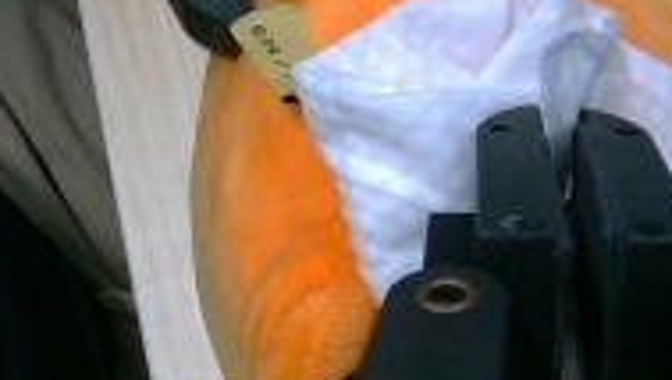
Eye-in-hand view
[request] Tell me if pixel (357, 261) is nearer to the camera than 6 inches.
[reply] Yes.
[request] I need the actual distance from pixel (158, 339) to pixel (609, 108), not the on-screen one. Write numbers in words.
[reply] Six inches.
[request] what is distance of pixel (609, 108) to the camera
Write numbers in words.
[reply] Four inches.
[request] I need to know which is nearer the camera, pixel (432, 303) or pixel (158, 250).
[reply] Pixel (432, 303).
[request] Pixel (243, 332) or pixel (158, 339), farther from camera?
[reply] Pixel (158, 339).
